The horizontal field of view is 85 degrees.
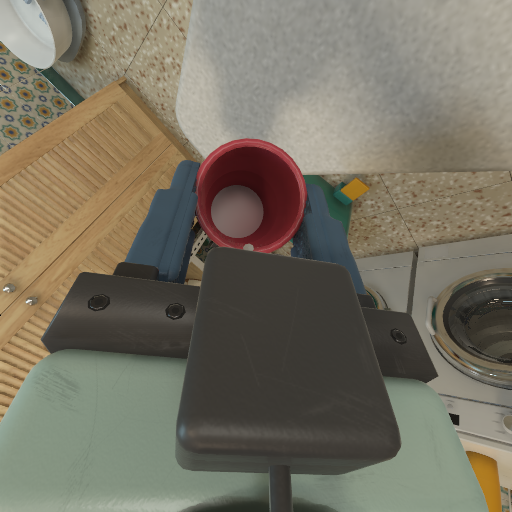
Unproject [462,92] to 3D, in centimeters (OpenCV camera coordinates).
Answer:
(13.4, -10.6, 18.0)

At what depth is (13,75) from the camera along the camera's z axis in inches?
52.81

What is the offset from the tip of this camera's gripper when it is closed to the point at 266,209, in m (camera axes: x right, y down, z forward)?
(0.012, -0.001, 0.053)

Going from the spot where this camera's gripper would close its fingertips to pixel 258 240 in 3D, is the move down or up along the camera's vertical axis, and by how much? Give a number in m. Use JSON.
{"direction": "down", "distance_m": 0.024}

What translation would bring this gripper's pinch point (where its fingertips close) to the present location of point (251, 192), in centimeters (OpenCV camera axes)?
(0.0, -1.5, 5.9)

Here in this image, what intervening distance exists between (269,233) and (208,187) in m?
0.047

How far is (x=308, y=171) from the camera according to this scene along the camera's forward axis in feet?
0.902

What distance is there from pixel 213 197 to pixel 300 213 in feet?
0.282

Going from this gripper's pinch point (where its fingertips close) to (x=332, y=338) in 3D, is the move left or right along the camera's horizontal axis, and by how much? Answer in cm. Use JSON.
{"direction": "right", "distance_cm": 1.7}

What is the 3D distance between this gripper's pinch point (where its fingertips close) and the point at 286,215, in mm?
25

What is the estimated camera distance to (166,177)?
54.59 inches

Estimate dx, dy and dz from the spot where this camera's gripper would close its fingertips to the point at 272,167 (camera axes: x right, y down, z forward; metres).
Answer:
(0.013, -0.016, 0.002)

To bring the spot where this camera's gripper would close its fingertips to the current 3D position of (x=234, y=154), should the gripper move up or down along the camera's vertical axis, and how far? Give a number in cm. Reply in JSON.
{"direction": "up", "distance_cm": 1.9}

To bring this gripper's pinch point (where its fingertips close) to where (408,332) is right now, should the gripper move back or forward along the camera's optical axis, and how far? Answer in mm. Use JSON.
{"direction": "back", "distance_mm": 75}

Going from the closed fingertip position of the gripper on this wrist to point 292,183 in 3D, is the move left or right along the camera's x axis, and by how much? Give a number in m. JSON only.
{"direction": "right", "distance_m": 0.023}

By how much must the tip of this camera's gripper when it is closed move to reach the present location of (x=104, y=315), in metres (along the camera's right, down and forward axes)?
(-0.031, 0.048, -0.091)

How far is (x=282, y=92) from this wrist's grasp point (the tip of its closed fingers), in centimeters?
12.4

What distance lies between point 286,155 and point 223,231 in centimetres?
9.0

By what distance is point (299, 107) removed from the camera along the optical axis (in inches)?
9.01

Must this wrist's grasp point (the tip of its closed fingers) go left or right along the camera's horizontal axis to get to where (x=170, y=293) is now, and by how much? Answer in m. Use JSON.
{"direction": "left", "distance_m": 0.018}
